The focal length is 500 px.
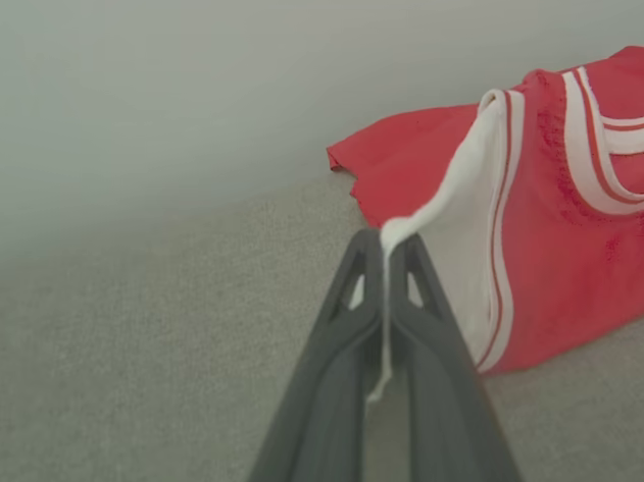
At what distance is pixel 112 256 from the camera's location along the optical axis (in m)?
0.34

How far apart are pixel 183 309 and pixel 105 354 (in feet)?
0.14

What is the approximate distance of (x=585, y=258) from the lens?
0.23 meters

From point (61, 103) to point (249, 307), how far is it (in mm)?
315

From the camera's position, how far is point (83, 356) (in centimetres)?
27.9

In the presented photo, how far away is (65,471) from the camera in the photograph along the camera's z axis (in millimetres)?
232

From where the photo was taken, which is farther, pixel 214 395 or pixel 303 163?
pixel 303 163

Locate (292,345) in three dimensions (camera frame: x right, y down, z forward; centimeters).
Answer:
(-1.4, 5.1, 25.4)

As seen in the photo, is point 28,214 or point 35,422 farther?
point 28,214

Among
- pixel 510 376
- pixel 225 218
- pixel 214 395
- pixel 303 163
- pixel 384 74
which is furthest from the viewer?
pixel 303 163

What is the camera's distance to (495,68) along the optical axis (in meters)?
0.50

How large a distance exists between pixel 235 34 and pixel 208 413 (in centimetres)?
33.4

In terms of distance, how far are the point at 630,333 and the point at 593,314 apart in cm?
1.9

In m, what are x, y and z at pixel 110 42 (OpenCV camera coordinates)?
(-0.177, -0.169, 0.441)

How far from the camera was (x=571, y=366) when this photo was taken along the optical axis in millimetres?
213

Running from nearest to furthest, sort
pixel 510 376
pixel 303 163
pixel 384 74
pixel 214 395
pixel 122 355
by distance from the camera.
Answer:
1. pixel 510 376
2. pixel 214 395
3. pixel 122 355
4. pixel 384 74
5. pixel 303 163

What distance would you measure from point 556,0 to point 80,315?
19.07 inches

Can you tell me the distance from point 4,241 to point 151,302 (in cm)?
36.0

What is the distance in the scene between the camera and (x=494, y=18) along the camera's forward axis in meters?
0.46

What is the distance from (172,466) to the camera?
0.22 meters

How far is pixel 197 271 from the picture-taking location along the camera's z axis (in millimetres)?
310

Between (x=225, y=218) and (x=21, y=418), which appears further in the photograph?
(x=225, y=218)

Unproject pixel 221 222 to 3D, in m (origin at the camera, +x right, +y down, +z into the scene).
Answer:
(-0.065, -0.013, 0.344)
